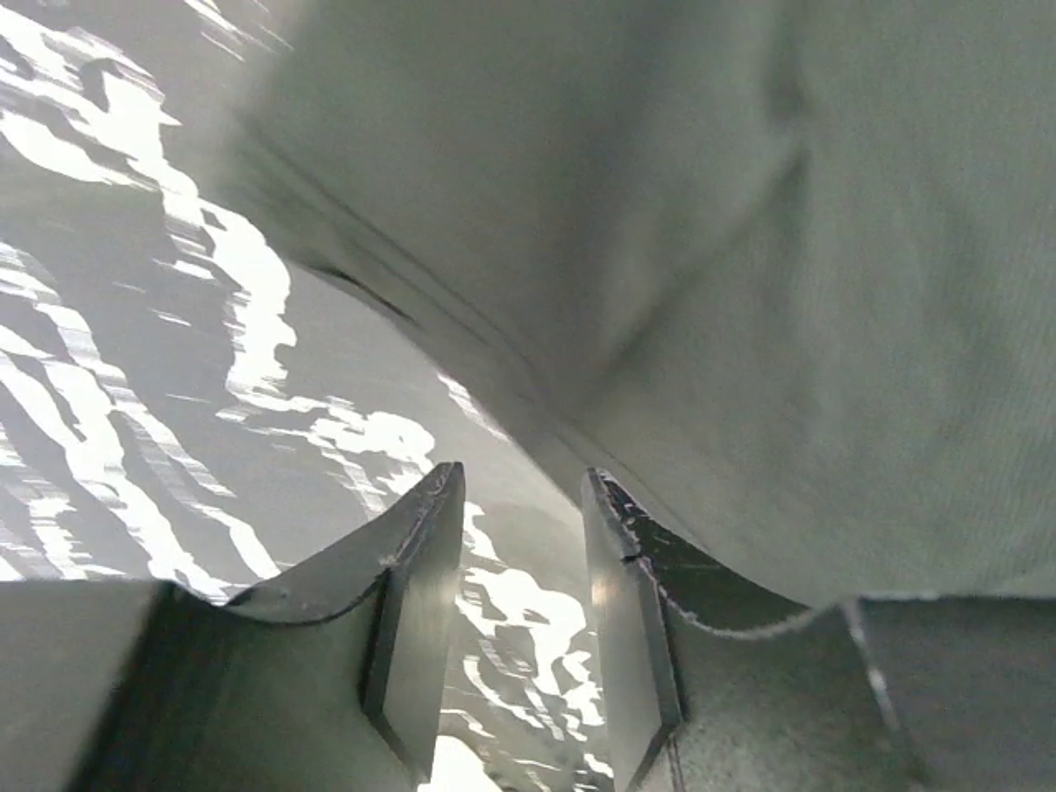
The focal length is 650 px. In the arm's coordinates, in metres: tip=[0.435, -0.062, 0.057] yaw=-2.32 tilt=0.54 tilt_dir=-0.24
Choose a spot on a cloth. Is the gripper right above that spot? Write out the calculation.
Cloth: pixel (743, 248)
Going straight down, the gripper lands at: (569, 406)
Gap right in the picture ≈ 0.043 m
Gap up in the picture ≈ 0.049 m
Picture right, in the arm's axes = (cos(yaw), sin(yaw)) = (cos(-2.32), sin(-2.32)) = (-0.681, -0.732)
Picture up, in the arm's axes = (-sin(yaw), cos(yaw)) = (0.732, -0.681)
Move = gap right × picture right + gap up × picture up = 0.043 × (-0.681, -0.732) + 0.049 × (0.732, -0.681) = (0.007, -0.065) m
New position = tip + move = (0.435, -0.062) + (0.007, -0.065) = (0.442, -0.127) m
Distance to move = √(0.007² + (-0.065)²) = 0.065 m
Lined up (within 0.02 m)? 0.065 ≥ 0.02, so no
